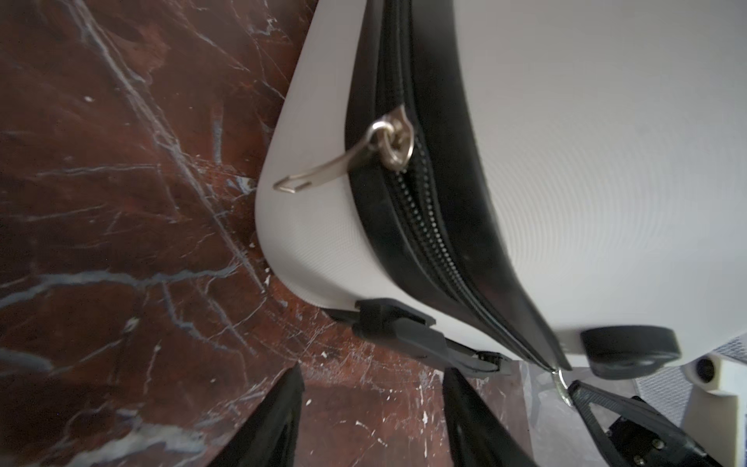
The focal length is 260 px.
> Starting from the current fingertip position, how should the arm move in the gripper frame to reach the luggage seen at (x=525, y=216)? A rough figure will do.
4 centimeters to the right, 6 centimeters up and 0 centimeters forward
